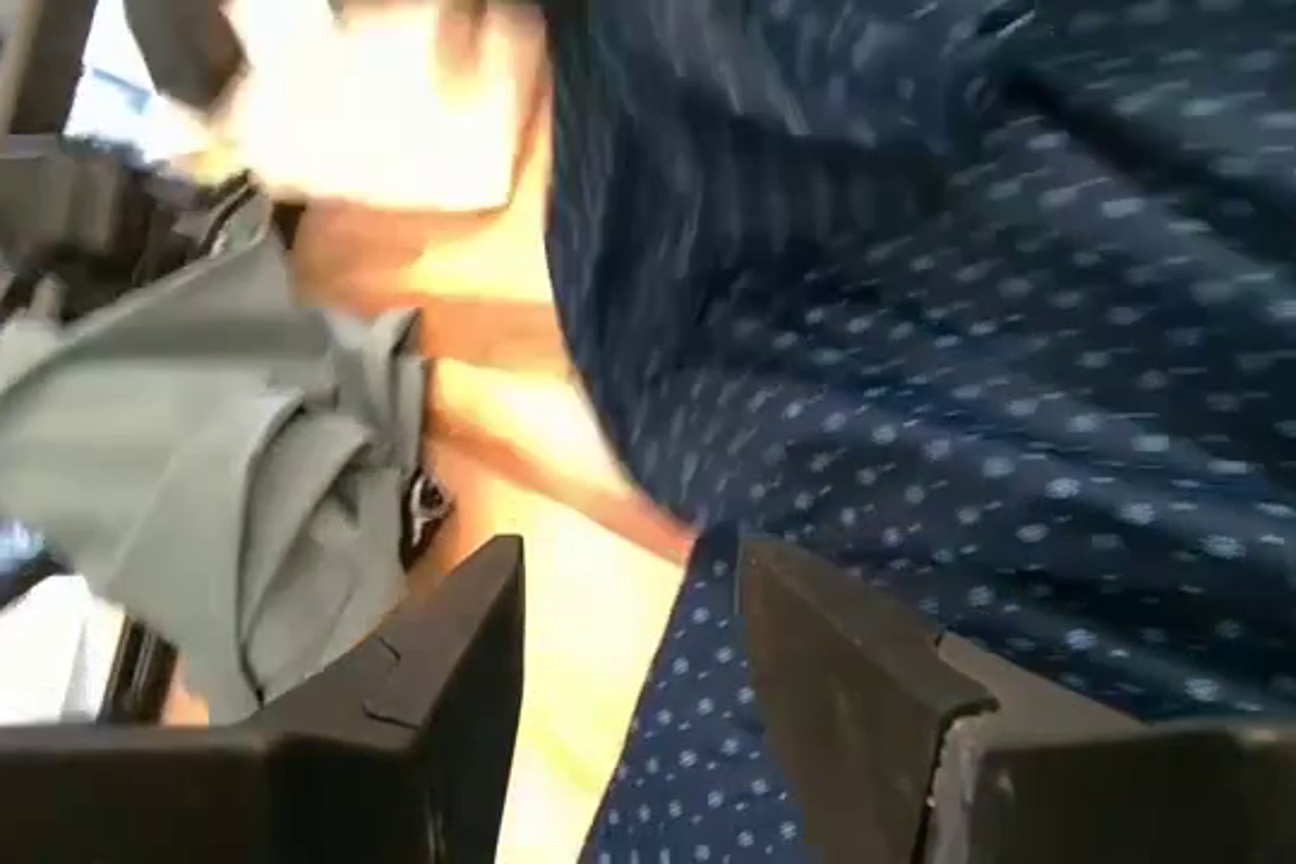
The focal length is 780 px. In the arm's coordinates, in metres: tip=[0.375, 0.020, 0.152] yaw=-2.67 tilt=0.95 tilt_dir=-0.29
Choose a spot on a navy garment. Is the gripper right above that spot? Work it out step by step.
Navy garment: pixel (934, 217)
Spot straight below the gripper: (990, 592)
Error right in the picture ~ -0.002 m
Error up in the picture ~ 0.111 m
Picture right, in the arm's axes = (cos(yaw), sin(yaw)) = (cos(-2.67), sin(-2.67)) = (-0.891, -0.454)
Picture up, in the arm's axes = (-sin(yaw), cos(yaw)) = (0.454, -0.891)
Move = error right * picture right + error up * picture up = -0.002 * (-0.891, -0.454) + 0.111 * (0.454, -0.891) = (0.052, -0.098) m
New position = tip + move = (0.375, 0.020) + (0.052, -0.098) = (0.427, -0.078) m
Length of the move = sqrt(0.052**2 + (-0.098)**2) = 0.111 m
Lined up (within 0.02 m)? 0.111 >= 0.02, so no
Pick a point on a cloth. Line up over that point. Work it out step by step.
Cloth: pixel (200, 421)
Spot straight below the gripper: (990, 592)
Error right in the picture ~ -0.302 m
Error up in the picture ~ 0.083 m
Picture right, in the arm's axes = (cos(yaw), sin(yaw)) = (cos(-2.67), sin(-2.67)) = (-0.891, -0.454)
Picture up, in the arm's axes = (-sin(yaw), cos(yaw)) = (0.454, -0.891)
Move = error right * picture right + error up * picture up = -0.302 * (-0.891, -0.454) + 0.083 * (0.454, -0.891) = (0.307, 0.063) m
New position = tip + move = (0.375, 0.020) + (0.307, 0.063) = (0.682, 0.083) m
Length of the move = sqrt(0.307**2 + 0.063**2) = 0.313 m
Lined up to begin with (within 0.02 m)? 0.313 >= 0.02, so no
